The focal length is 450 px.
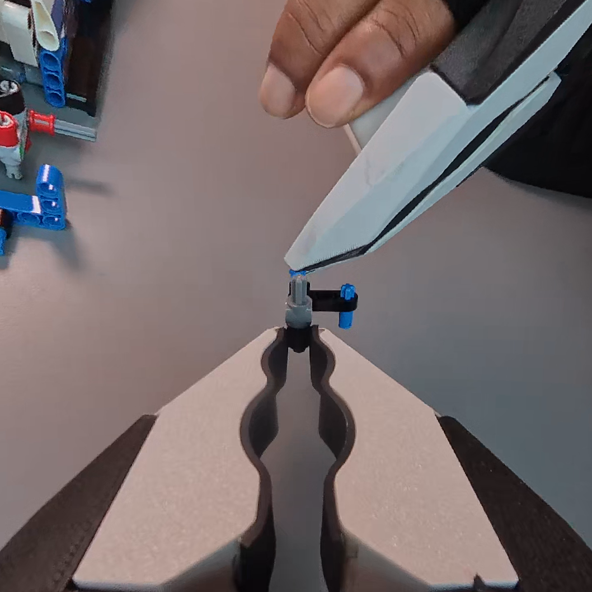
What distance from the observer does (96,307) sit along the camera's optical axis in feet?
0.545

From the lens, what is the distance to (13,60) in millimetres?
201

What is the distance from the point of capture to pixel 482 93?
11.3cm

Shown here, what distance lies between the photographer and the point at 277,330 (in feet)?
0.428

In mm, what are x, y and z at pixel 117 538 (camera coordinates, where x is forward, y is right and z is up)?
(64, -28, -38)

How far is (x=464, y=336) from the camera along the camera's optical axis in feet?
0.722

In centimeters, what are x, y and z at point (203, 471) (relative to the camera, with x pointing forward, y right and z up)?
(7.8, -1.7, -3.2)

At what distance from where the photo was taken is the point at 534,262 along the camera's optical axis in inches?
10.69

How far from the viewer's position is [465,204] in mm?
278

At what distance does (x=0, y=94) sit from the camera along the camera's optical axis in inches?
6.57

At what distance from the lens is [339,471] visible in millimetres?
78

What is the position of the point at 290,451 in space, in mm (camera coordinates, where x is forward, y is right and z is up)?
(159, -2, -59)
